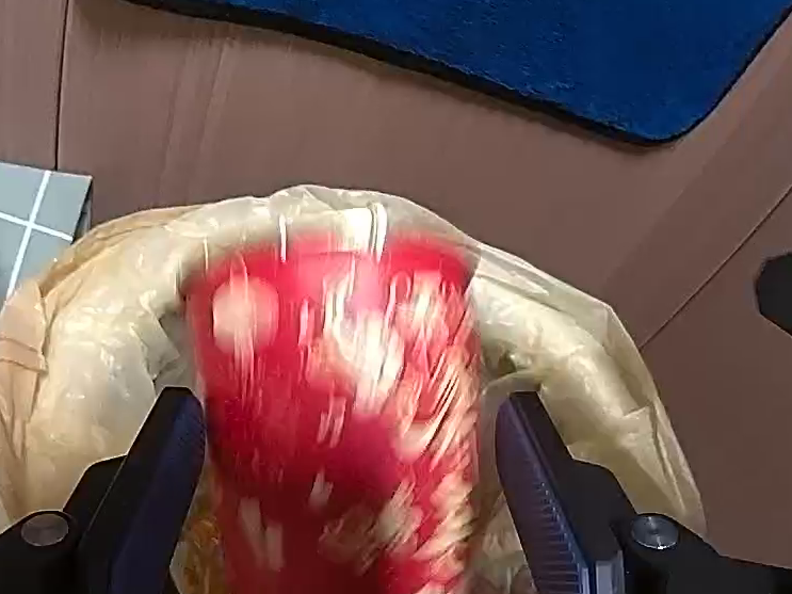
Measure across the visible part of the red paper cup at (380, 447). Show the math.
Real size ~ 4.8 cm
Edges: (206, 456), (479, 443)
Size in pixels = sqrt((479 - 206)**2 + (456 - 443)**2) = 273 px
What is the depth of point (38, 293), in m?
0.189
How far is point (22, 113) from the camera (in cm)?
25.0
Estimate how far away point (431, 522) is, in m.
0.100
